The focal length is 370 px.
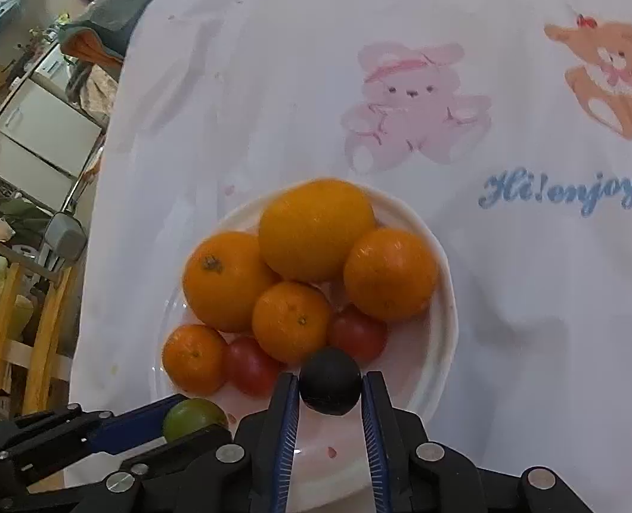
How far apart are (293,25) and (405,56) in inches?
6.69

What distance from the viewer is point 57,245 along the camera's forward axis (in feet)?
5.053

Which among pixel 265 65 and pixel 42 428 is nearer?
pixel 42 428

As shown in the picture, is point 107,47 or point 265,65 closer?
point 265,65

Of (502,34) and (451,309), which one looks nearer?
(451,309)

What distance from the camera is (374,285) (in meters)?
0.159

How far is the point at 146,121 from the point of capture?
0.370 metres

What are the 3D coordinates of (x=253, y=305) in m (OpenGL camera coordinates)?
(-0.036, -0.028, -0.204)

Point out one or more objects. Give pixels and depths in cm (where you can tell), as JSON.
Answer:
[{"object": "white cloth", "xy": [584, 311], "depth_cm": 13.5}, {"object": "wooden rack", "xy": [0, 341]}, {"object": "dark round fruit", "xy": [330, 382], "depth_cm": 11.9}, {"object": "plate", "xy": [443, 348], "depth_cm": 15.1}]

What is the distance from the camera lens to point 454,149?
211mm

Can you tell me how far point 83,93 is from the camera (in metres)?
0.681

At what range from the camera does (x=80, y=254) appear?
5.285ft

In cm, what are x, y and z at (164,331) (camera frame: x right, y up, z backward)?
(-10.7, -5.1, -24.1)

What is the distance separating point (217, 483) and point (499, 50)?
12.13 inches

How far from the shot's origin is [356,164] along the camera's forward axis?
9.73 inches

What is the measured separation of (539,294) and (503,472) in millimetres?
84

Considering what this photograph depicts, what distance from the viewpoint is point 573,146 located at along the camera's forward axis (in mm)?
167

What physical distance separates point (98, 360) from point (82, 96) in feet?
2.399
